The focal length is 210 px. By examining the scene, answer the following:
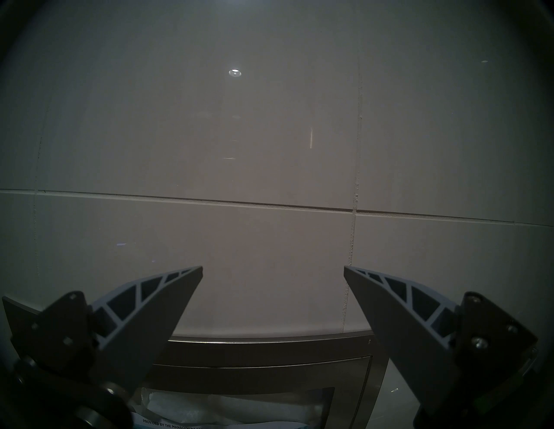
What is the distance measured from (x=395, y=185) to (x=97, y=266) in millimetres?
285

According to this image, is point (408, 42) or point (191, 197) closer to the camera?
point (191, 197)

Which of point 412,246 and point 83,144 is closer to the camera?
point 83,144

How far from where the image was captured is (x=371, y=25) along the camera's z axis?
189 millimetres

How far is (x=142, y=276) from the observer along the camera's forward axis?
0.17 metres

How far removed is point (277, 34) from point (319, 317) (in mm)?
270

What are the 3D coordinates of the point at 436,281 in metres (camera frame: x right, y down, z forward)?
(0.187, 0.079, 0.217)

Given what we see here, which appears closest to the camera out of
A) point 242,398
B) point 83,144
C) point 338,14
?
point 83,144

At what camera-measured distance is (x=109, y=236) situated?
160mm

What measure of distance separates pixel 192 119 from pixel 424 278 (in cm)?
28.2

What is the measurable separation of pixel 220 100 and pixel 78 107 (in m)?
0.13

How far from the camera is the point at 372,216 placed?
0.20 m

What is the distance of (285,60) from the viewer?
177 mm

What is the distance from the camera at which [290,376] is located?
0.18 meters

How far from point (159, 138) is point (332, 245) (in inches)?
6.94

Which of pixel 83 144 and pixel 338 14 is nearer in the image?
pixel 83 144

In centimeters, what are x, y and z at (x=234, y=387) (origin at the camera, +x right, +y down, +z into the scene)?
(-3.7, 16.4, 17.6)

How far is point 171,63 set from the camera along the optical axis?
161 millimetres

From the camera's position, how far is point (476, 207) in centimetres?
22.5

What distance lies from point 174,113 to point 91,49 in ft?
0.38

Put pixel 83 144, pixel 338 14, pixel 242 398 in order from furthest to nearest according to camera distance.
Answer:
pixel 242 398 > pixel 338 14 > pixel 83 144

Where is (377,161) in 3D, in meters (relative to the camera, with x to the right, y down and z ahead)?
(0.100, -0.050, 0.196)

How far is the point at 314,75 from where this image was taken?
0.18 metres
